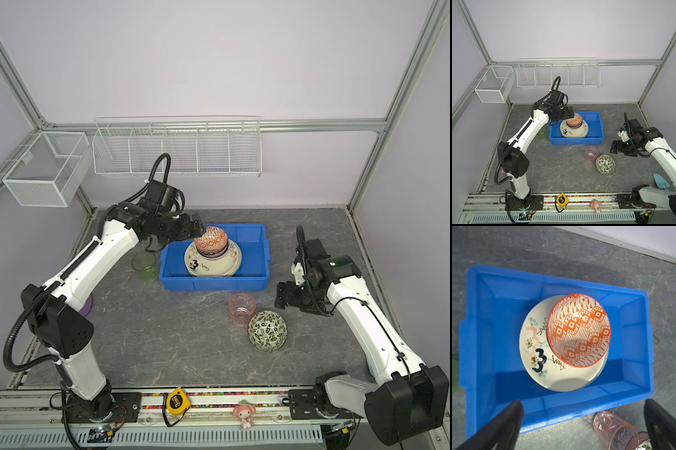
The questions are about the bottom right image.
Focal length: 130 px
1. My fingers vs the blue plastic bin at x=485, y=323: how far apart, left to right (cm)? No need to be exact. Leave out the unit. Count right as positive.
-16
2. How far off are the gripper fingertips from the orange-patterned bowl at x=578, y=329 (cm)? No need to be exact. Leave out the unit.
18
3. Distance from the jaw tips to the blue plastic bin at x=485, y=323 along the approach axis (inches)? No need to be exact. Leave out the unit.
6
